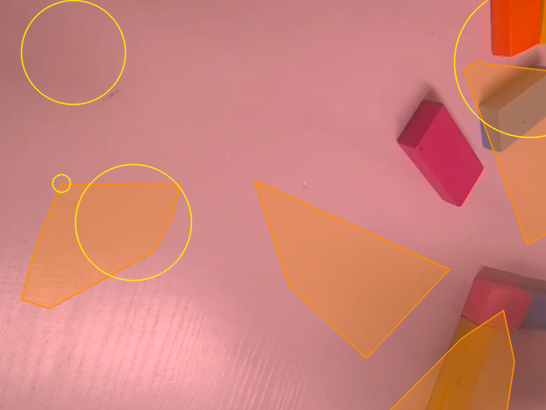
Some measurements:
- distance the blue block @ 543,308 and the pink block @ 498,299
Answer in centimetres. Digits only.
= 7.1
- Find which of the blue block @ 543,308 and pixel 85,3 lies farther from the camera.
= blue block @ 543,308
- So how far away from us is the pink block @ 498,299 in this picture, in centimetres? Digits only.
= 33.4
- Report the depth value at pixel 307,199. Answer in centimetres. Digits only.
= 24.2
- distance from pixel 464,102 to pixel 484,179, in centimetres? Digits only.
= 5.8
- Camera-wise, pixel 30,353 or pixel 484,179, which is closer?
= pixel 30,353
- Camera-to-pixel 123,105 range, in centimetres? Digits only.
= 18.7
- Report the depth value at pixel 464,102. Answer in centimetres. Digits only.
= 28.0
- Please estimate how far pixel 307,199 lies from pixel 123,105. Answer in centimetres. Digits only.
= 9.7
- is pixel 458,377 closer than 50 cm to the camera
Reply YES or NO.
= YES
